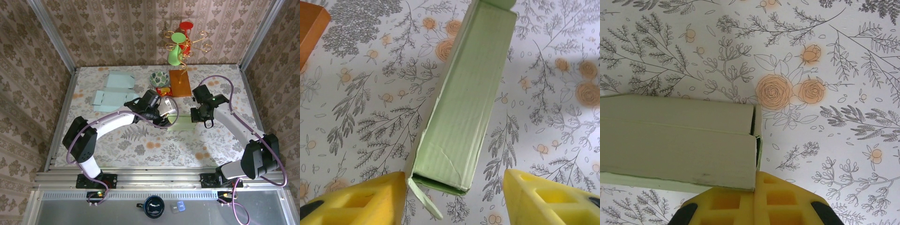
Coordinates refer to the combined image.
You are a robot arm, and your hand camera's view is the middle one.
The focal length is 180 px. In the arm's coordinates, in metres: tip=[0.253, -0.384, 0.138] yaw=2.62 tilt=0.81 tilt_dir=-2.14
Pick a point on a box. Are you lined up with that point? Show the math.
Box: at (464, 112)
Going straight down, the gripper lands at: (453, 179)
Gap right in the image ≈ 0.008 m
Gap up in the image ≈ 0.043 m
Image right, in the arm's axes = (cos(yaw), sin(yaw)) = (cos(2.62), sin(2.62)) = (-0.867, 0.498)
Image up, in the arm's axes = (-sin(yaw), cos(yaw)) = (-0.498, -0.867)
Move = gap right * image right + gap up * image up = 0.008 * (-0.867, 0.498) + 0.043 * (-0.498, -0.867) = (-0.028, -0.033) m
Goal = tip + move = (0.253, -0.384) + (-0.028, -0.033) = (0.225, -0.417) m
Length of the move = sqrt((-0.028)^2 + (-0.033)^2) = 0.043 m
Lined up (within 0.02 m)? 0.043 >= 0.02, so no
